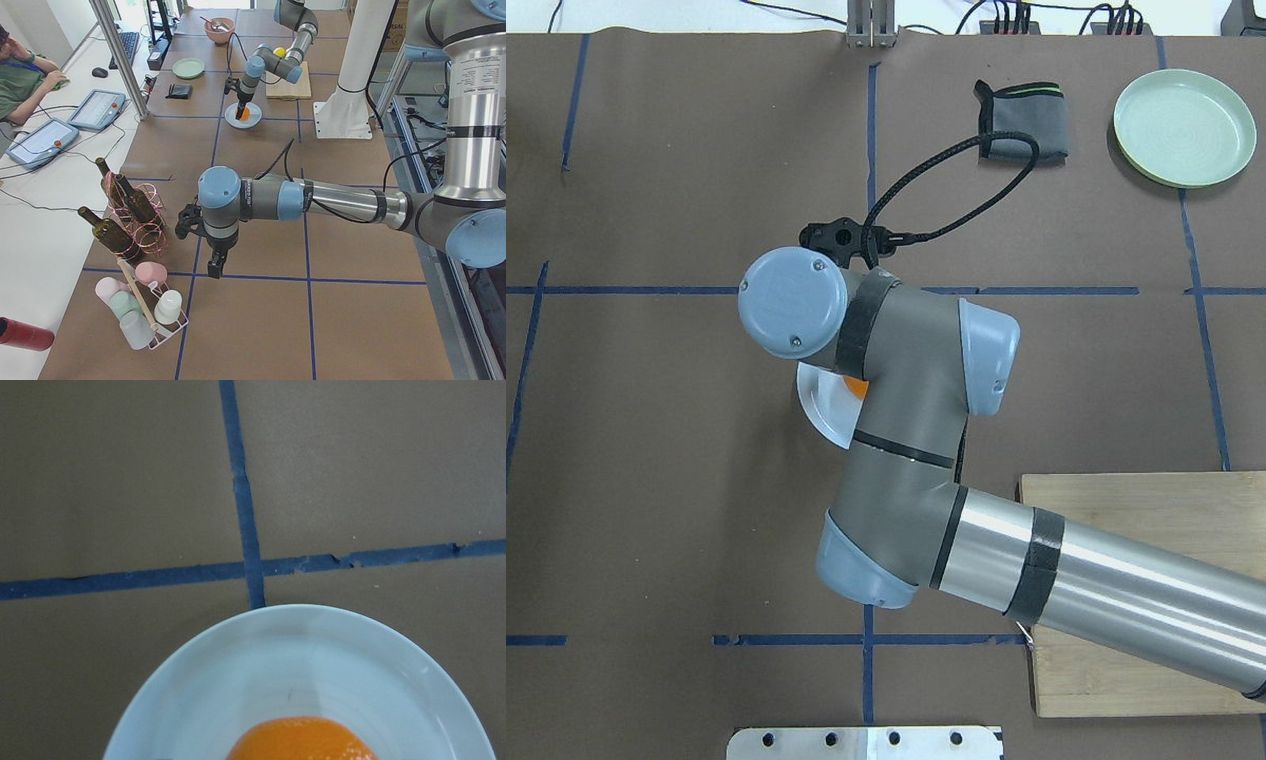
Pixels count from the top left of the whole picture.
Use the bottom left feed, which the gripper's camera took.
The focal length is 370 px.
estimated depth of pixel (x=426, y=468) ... 9 in
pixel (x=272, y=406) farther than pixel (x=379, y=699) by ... 2 in
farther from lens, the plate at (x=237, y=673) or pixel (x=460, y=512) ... pixel (x=460, y=512)
